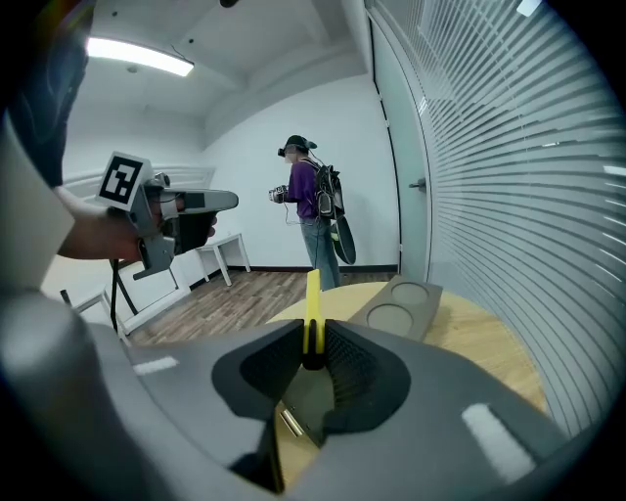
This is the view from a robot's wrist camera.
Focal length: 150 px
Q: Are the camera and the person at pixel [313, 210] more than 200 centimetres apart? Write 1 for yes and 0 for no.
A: 0
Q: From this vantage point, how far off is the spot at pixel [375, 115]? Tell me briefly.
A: Roughly 116 centimetres.
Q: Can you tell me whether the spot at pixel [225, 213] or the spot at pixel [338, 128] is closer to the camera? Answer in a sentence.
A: The spot at pixel [338, 128] is nearer the lens.
